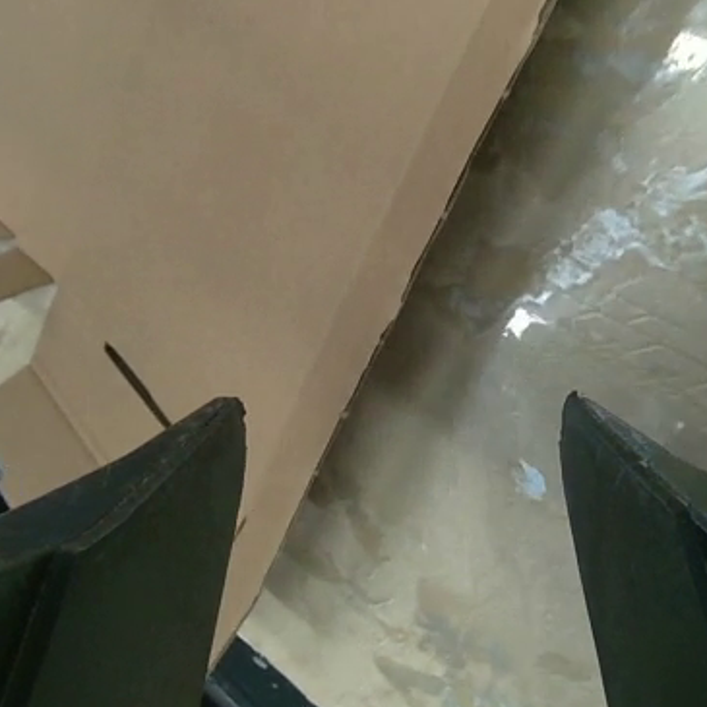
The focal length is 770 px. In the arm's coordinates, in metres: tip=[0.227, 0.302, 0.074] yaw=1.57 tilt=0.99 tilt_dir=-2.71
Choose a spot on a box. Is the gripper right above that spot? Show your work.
Box: at (204, 76)
Going straight down, the gripper lands at: (517, 388)
Offset right in the picture ~ -0.104 m
Offset up in the picture ~ 0.095 m
Picture right, in the arm's axes = (cos(yaw), sin(yaw)) = (cos(1.57), sin(1.57)) = (0.001, 1.000)
Picture up, in the arm's axes = (-sin(yaw), cos(yaw)) = (-1.000, 0.001)
Move = offset right * picture right + offset up * picture up = -0.104 * (0.001, 1.000) + 0.095 * (-1.000, 0.001) = (-0.095, -0.104) m
New position = tip + move = (0.227, 0.302) + (-0.095, -0.104) = (0.132, 0.198) m
Length of the move = sqrt((-0.095)**2 + (-0.104)**2) = 0.141 m
Lined up (within 0.02 m)? 0.141 >= 0.02, so no
